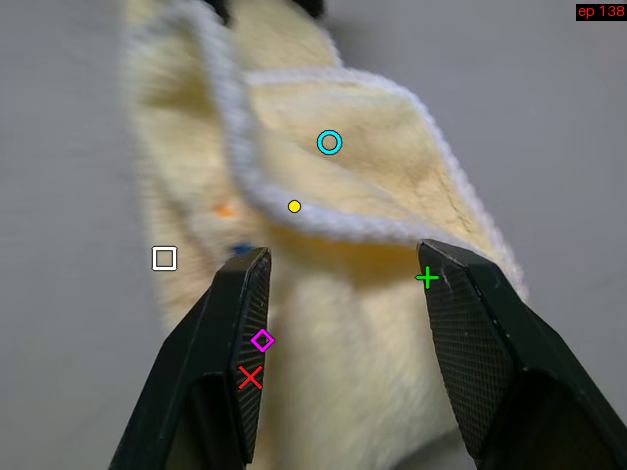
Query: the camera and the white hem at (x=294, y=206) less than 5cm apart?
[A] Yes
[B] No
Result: [B]
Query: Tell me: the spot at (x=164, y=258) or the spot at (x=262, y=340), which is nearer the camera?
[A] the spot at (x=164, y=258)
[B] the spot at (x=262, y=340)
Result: [B]
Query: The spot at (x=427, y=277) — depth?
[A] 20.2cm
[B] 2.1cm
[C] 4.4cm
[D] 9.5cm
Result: [D]
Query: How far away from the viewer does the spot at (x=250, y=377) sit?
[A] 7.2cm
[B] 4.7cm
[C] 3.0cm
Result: [A]
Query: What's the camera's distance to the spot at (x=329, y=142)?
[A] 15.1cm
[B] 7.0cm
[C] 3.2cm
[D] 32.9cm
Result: [A]
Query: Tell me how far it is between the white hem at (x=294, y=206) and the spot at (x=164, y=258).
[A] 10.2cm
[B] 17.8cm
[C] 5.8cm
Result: [C]
